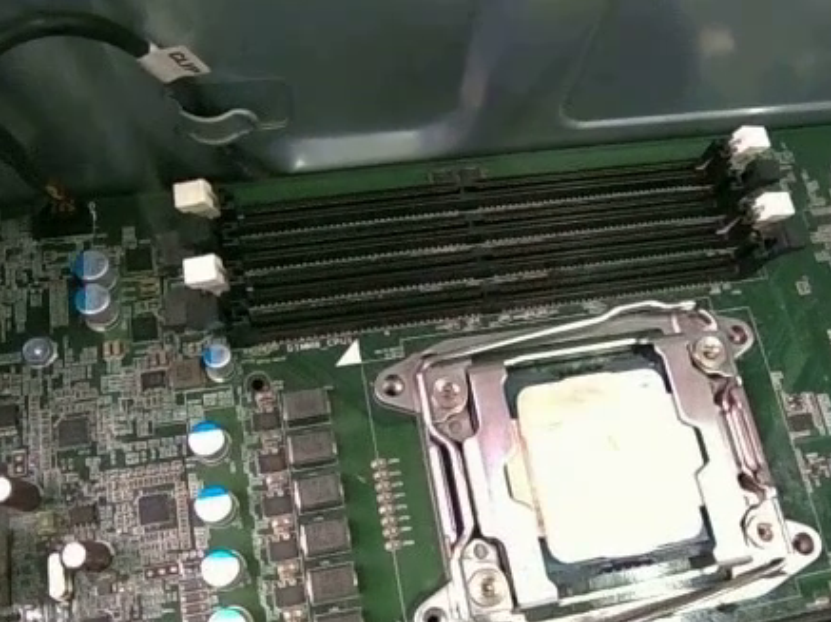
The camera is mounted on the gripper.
Query: Please report the distance between the lens and the thin silver cpu cover. (in cm) Digits only.
Result: 18
Query: What's the camera depth reading for the dull silver-grey square cpu? (in cm) Digits only.
Result: 18
Query: will need to grip the dull silver-grey square cpu, how wide is it
(in cm) Digits only.
Result: 5
